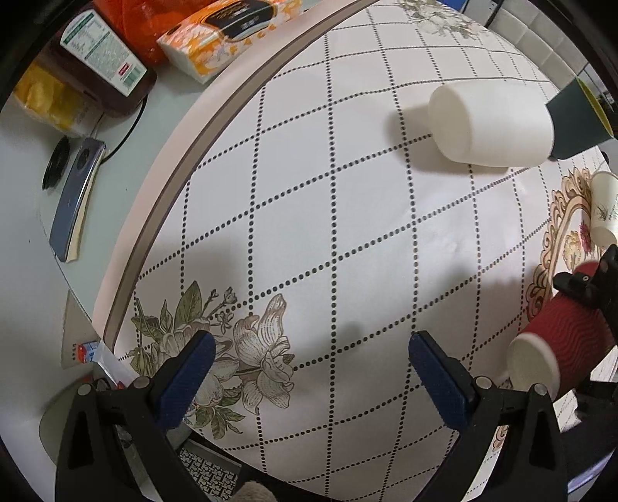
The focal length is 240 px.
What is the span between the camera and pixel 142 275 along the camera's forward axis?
0.608 feet

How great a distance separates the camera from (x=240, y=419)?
172 mm

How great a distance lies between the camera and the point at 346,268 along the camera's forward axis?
0.17 m

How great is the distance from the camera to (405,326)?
0.17 meters

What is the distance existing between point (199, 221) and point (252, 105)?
0.12 metres

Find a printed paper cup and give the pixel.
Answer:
[606,208]

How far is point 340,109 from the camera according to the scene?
179 mm

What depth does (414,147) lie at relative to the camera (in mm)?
173

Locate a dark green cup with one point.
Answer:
(579,115)

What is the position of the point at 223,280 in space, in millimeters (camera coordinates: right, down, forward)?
(-68, 17, 179)

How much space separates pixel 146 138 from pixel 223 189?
0.14m

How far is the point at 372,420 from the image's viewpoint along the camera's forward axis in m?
0.16

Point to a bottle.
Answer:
(101, 58)

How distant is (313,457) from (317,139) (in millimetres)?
286

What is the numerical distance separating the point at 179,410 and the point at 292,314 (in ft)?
0.39

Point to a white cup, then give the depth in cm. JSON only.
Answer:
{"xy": [491, 123], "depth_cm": 10.6}

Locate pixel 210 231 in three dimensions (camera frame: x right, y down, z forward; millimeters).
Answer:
(-81, -24, 182)

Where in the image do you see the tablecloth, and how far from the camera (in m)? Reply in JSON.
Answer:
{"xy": [328, 201], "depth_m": 0.176}

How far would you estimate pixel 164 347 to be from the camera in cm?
18.0
